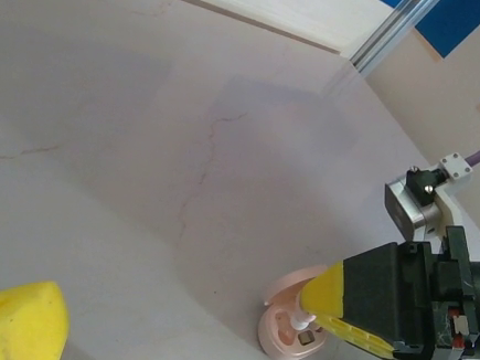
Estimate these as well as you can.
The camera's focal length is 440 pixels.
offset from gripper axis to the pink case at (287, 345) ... right 6 mm and down 179 mm
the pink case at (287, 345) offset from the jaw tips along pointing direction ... 134 mm
